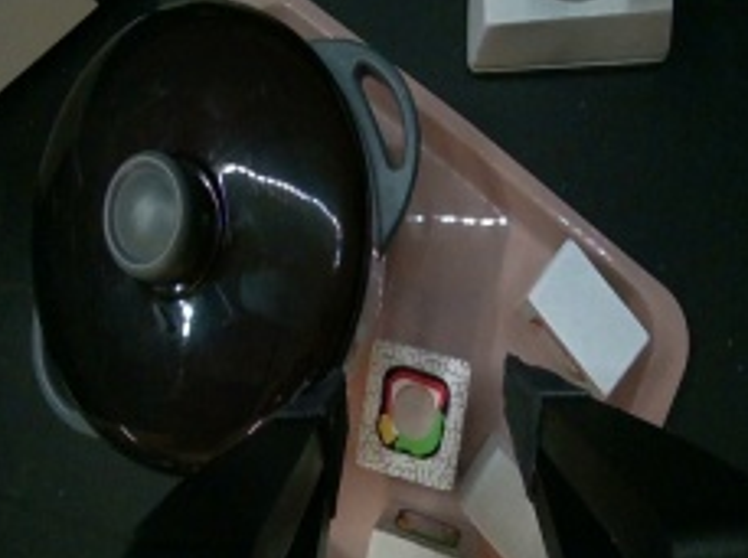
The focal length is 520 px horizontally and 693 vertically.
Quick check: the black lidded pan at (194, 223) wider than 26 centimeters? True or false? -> false
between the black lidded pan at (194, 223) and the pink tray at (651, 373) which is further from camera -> pink tray
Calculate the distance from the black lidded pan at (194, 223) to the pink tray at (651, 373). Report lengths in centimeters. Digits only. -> 16.6
